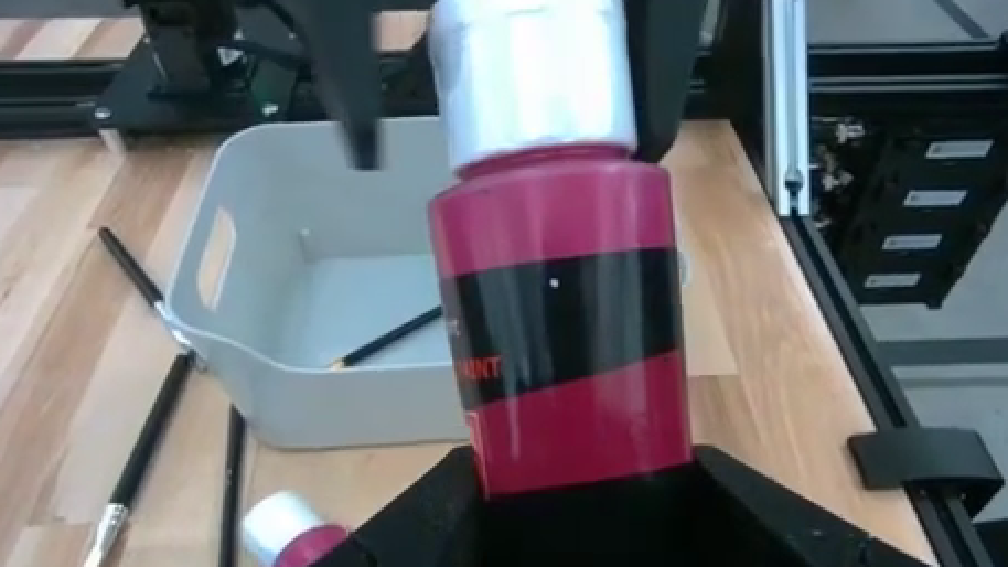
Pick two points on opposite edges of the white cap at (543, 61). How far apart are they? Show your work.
Actual size ≈ 2.4 cm
Edge pixels: (436, 73), (625, 52)
Size in pixels = √((625 − 436)² + (73 − 52)²) = 190 px
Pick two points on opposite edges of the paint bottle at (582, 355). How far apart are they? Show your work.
Actual size ≈ 3.0 cm
Edge pixels: (455, 368), (681, 346)
Size in pixels = √((681 − 455)² + (368 − 346)²) = 227 px
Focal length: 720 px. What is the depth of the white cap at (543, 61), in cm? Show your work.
Depth = focal length × actual size ÷ size in pixels = 720 × 2.4 ÷ 190 = 9.1 cm
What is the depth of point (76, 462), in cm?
30.7
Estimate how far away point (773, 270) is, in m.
0.397
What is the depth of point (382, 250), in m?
0.393
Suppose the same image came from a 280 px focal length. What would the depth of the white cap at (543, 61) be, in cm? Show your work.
Depth = focal length × actual size ÷ size in pixels = 280 × 2.4 ÷ 190 = 3.5 cm
